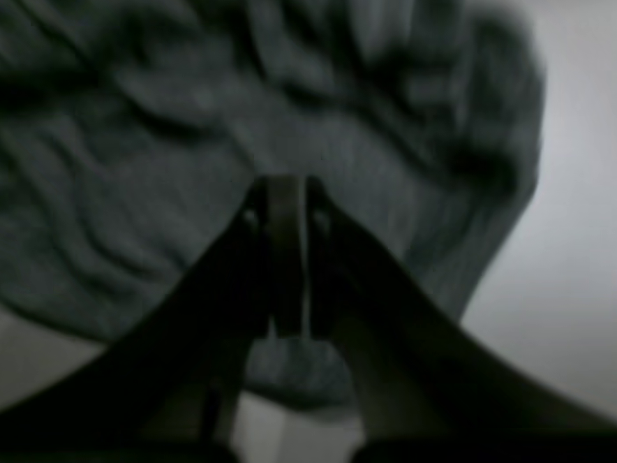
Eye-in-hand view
How far into the scene is the spot at pixel [33, 102], counting from the camera in centimeters? Round it.
16 cm.
Estimate the real-world distance between the spot at pixel [601, 237] and the spot at pixel [51, 248]. I need it in centimeters. Round it.
24 cm.
What distance is the spot at pixel [501, 213] from the camera at in centimeters? Round it.
17 cm.
Work out how far the spot at pixel [488, 141] is from the camera's viewpoint. I need it in centimeters. Round it.
18 cm.
Let me know the depth of the spot at pixel [601, 237]. I need it in centimeters. Round it.
18 cm.
I'd like to know the distance between the spot at pixel [209, 199] and the spot at pixel [33, 102]. I need it in centimeters. Round it.
9 cm.
